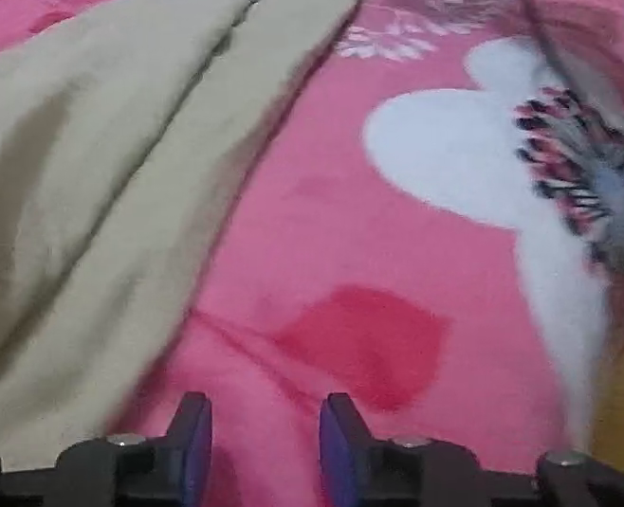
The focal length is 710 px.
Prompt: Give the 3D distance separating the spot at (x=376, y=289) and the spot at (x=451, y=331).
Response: about 0.029 meters

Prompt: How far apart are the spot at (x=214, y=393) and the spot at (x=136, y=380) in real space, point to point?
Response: about 0.023 meters

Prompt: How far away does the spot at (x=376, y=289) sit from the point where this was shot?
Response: about 0.231 meters

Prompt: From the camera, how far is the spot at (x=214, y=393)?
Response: about 0.196 meters

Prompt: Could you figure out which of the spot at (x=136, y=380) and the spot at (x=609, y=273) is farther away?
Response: the spot at (x=609, y=273)

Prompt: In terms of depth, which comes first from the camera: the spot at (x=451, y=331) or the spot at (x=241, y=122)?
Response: the spot at (x=451, y=331)

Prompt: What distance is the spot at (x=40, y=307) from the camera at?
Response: about 0.218 meters

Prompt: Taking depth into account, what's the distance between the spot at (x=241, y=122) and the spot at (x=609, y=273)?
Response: about 0.174 meters

